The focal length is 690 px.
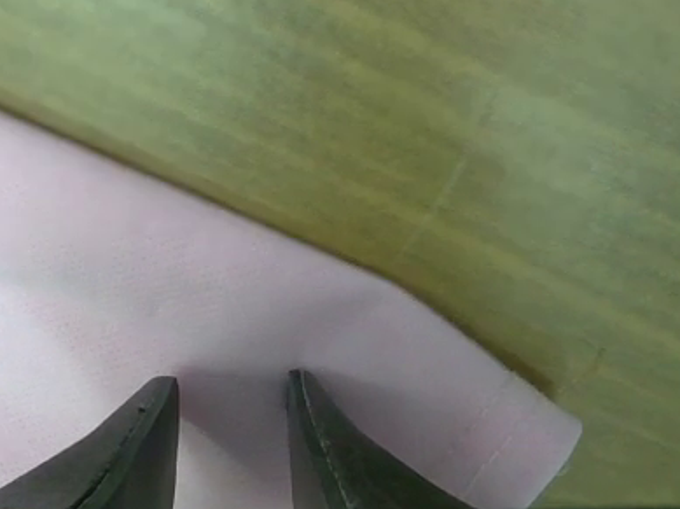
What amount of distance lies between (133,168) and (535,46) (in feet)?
0.259

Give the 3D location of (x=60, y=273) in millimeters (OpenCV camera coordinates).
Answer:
(-61, 4, 145)

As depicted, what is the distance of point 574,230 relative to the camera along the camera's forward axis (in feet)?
0.448

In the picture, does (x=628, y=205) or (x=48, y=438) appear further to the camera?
(x=48, y=438)

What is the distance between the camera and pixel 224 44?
130 mm

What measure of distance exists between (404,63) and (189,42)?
4.0 cm

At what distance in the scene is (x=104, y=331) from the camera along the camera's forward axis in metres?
0.148

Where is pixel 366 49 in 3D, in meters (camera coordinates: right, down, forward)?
(0.004, -0.037, 0.130)

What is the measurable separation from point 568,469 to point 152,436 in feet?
0.300

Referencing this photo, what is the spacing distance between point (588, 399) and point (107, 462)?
0.100 meters

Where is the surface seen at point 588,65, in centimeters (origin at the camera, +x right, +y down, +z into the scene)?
(4.3, -3.3, 12.9)

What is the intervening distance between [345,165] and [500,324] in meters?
0.045

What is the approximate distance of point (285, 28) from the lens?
129mm

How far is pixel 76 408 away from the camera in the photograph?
0.153 meters

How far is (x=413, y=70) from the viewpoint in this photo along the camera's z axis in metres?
0.130

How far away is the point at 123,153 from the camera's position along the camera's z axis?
0.450ft

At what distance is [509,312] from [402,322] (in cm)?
2.1

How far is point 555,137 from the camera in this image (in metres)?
0.132

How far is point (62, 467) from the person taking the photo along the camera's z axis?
88 mm

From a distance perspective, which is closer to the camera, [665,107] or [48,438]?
[665,107]
